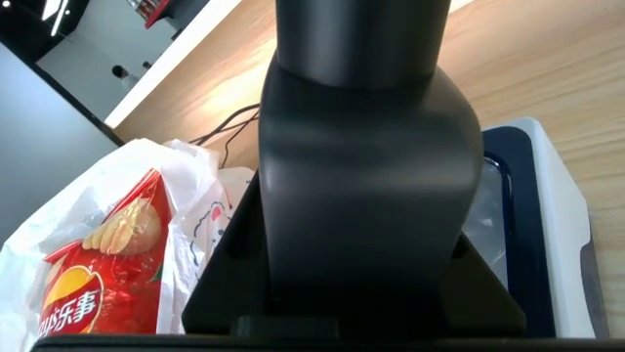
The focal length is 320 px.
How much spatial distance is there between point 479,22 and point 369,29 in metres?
0.358

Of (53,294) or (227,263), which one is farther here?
(53,294)

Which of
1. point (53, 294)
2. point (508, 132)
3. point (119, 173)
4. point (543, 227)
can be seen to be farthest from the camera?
point (119, 173)

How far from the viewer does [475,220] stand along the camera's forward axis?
5.38 inches

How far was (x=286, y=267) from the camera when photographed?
0.216 ft

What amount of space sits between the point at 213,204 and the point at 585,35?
1.029 ft

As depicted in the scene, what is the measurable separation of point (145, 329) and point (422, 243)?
258mm

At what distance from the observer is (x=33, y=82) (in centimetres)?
48.4

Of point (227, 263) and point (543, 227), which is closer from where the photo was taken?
point (227, 263)

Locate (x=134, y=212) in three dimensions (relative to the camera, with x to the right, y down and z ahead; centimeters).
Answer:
(-15.3, 3.2, 27.4)

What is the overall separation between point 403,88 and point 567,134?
200 millimetres

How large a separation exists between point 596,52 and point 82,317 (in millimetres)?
412

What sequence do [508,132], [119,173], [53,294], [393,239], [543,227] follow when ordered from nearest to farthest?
[393,239] < [543,227] < [508,132] < [53,294] < [119,173]

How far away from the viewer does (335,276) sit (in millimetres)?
68

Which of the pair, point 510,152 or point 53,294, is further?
point 53,294

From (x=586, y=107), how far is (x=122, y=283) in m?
0.347

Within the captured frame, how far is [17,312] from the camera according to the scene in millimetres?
300

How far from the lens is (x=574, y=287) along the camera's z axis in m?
0.107

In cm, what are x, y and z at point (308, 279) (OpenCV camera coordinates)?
(-0.1, 2.2, 6.8)

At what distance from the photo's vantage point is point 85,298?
0.237m

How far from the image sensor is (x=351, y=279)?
0.069 m

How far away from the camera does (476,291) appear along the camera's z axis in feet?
0.244

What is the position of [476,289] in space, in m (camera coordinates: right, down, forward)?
(0.038, 0.027, 0.075)
